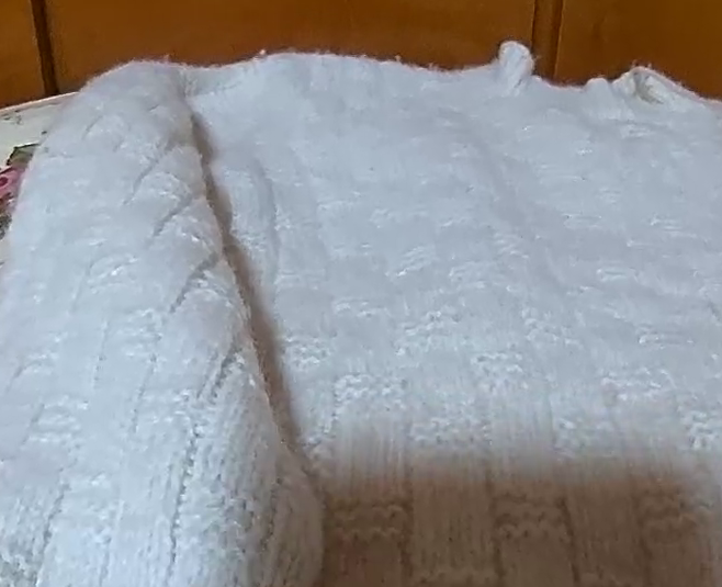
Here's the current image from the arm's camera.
Q: Tell me how far into the scene the surface at (218, 135) sits, measured from the camera.
(1) 161 mm
(2) 537 mm
(3) 294 mm
(4) 979 mm
A: 3
Q: What's the z-distance of the surface at (110, 195) from the camera?
(1) 714 mm
(2) 362 mm
(3) 183 mm
A: 3
Q: Length of the straight line joining the surface at (611, 529) and the surface at (593, 416)?
(1) 18 mm
(2) 54 mm
(3) 32 mm
A: 3
Q: Which is further into the scene, the surface at (447, 467) or the surface at (627, 192)?
(1) the surface at (627, 192)
(2) the surface at (447, 467)
A: 1
